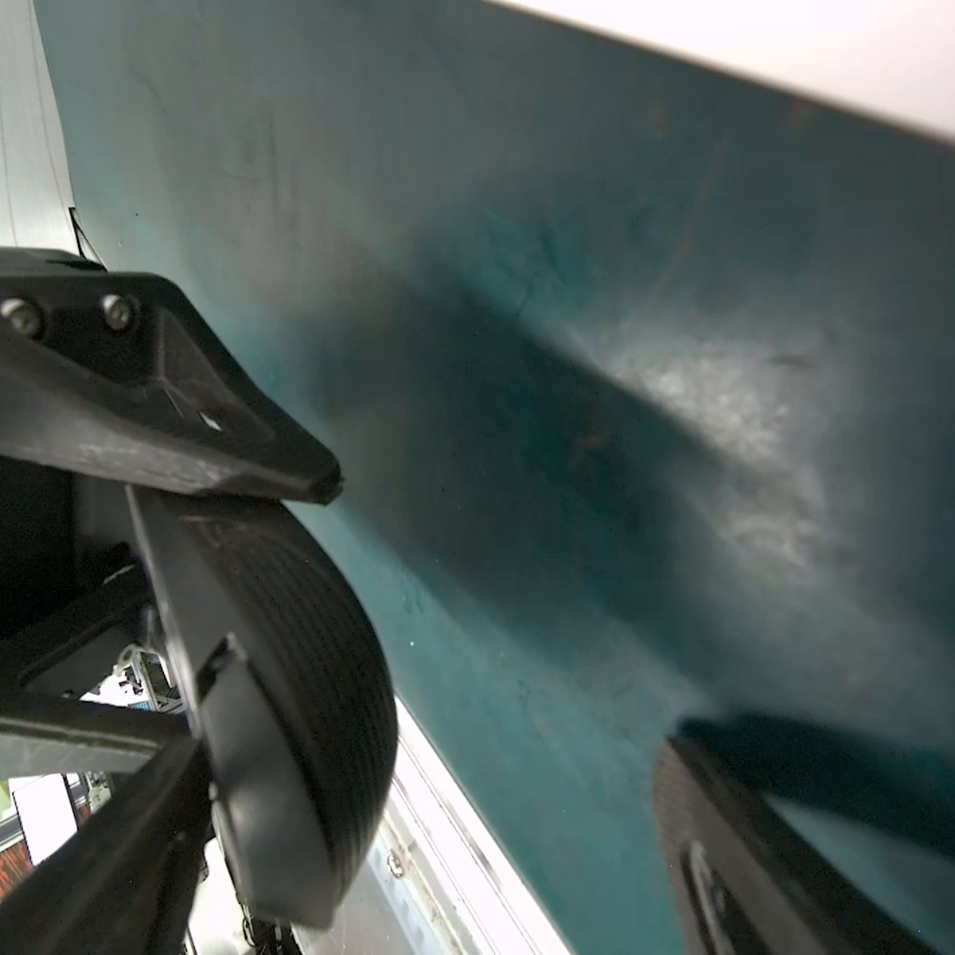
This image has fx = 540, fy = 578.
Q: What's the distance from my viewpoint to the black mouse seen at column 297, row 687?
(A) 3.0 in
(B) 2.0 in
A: (A) 3.0 in
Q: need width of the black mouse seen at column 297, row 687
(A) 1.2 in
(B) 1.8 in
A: (A) 1.2 in
